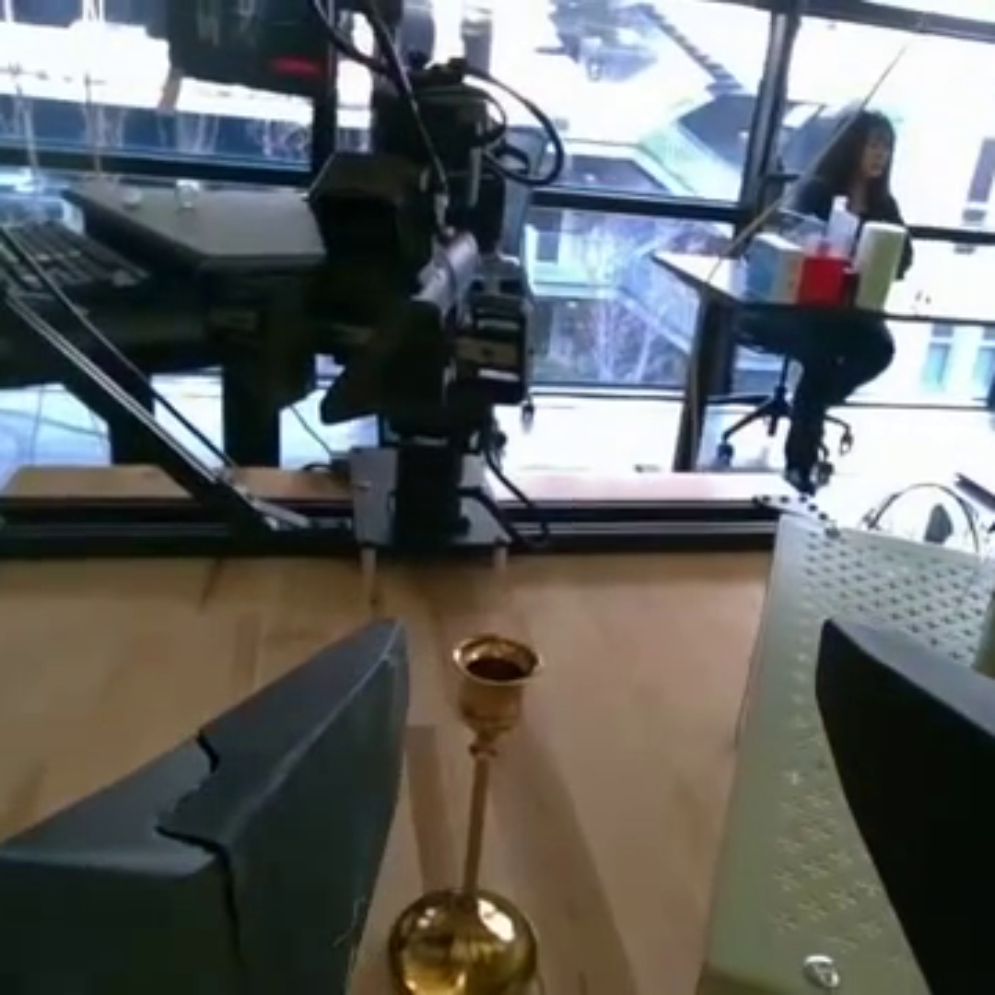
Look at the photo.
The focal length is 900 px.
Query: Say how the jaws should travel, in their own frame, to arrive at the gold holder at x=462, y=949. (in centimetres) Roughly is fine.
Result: My fingers reach the gold holder at x=462, y=949 once I move 5 cm left, 26 cm down and 20 cm forward.
